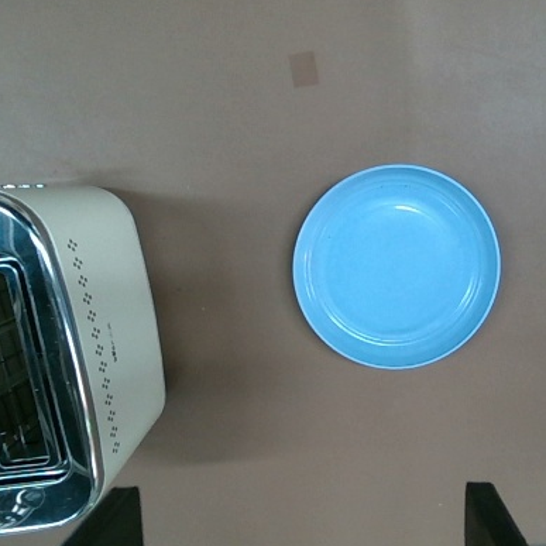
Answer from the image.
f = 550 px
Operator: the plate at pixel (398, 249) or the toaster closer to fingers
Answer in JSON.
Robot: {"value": "toaster"}
